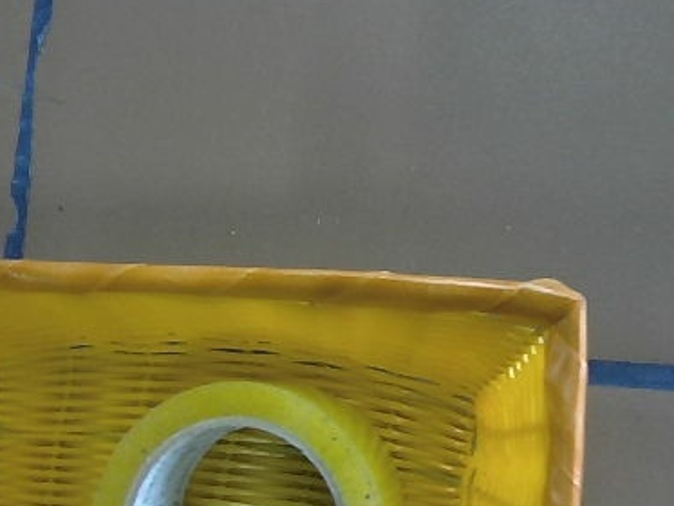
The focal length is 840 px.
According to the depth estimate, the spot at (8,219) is 40 centimetres from the camera.
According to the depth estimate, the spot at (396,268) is 35 centimetres from the camera.
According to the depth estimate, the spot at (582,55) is 34 centimetres from the camera.
